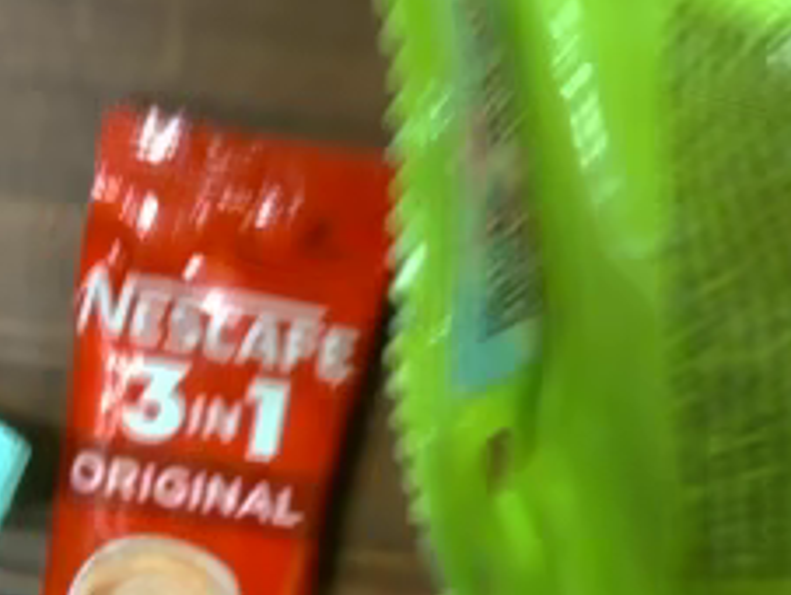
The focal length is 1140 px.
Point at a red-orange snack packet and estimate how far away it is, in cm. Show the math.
Pixel: (232, 243)
Opposite edges: (52, 558), (305, 594)
Span in pixels = √((305 − 52)² + (594 − 558)²) = 256 px
Real span ≈ 2.8 cm
Depth = focal length × real span / span in pixels = 1140 × 2.8 / 256 = 12.5 cm
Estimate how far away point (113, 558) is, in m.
0.125
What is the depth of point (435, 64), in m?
0.103
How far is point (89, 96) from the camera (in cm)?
12.6
